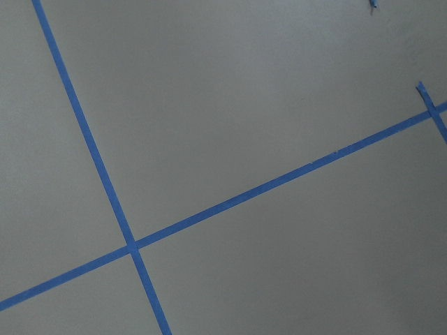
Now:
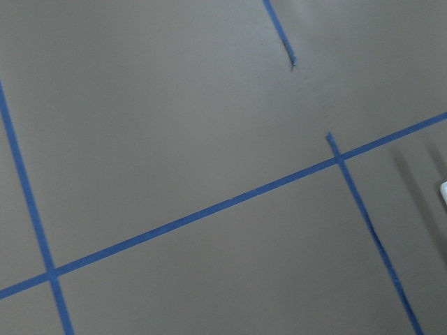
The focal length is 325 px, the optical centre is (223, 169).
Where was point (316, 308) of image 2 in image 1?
[413, 277]
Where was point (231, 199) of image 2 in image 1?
[311, 163]
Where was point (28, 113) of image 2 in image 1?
[92, 84]
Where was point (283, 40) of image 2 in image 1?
out of view
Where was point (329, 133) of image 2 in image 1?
[420, 83]
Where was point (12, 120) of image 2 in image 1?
[78, 92]
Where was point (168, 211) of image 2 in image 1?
[245, 179]
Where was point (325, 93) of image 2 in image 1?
[413, 36]
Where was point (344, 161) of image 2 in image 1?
[440, 114]
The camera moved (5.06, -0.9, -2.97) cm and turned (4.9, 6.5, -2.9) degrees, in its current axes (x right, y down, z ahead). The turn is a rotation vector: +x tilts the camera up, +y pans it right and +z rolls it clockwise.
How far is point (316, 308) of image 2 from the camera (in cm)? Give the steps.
In image 1: (413, 277)
Lens distortion: small
With the camera's turn undone = (413, 277) rotated by (-4.9, -6.5, 2.9) degrees = (366, 310)
Parallax in x = 366 - 316 = 50 px
Pixels from centre = 366 - 223 = 143 px
Depth = (focal length * move right - pixels from centre * move ahead) / parallax = (325 * 5.06 - 143 * (-2.97)) / 50 = (1644.5 - (-424.71)) / 50 = 2069.21 / 50 = 41.4 cm
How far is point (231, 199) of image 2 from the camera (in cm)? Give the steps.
In image 1: (311, 163)
Lens distortion: small
With the camera's turn undone = (311, 163) rotated by (-4.9, -6.5, 2.9) degrees = (272, 194)
Parallax in x = 272 - 231 = 41 px
Pixels from centre = 272 - 223 = 49 px
Depth = (focal length * move right - pixels from centre * move ahead) / parallax = (325 * 5.06 - 49 * (-2.97)) / 41 = (1644.5 - (-145.53)) / 41 = 1790.03 / 41 = 43.7 cm
